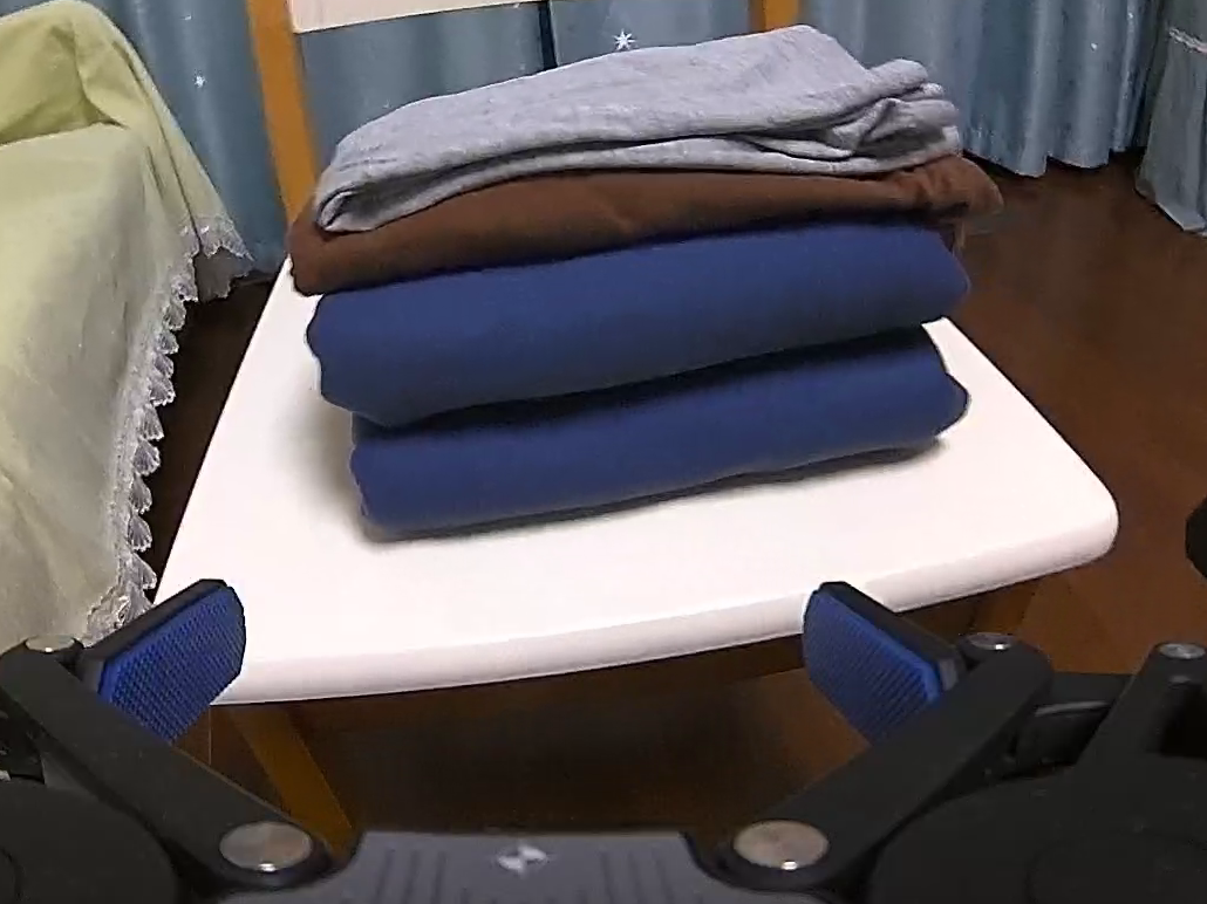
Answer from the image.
Q: The grey garment at column 784, row 100 to the blanket at column 420, row 348, how far, in metres?
A: approx. 0.150 m
Q: I'm about to grab the blanket at column 420, row 348. How wide is it, in metres?
A: approx. 0.044 m
